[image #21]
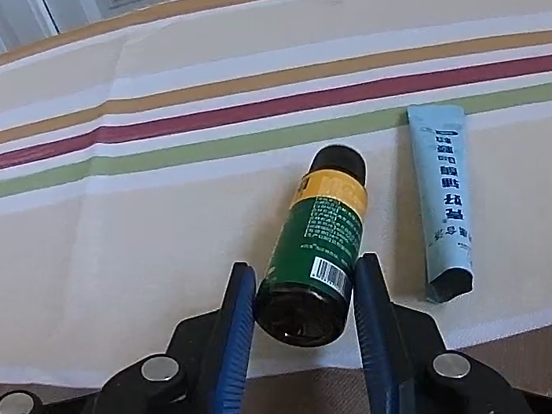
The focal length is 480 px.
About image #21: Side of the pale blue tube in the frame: right.
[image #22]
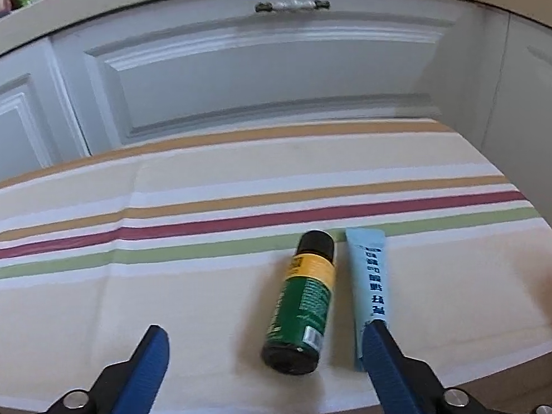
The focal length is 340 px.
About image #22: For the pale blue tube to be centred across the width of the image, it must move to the left.
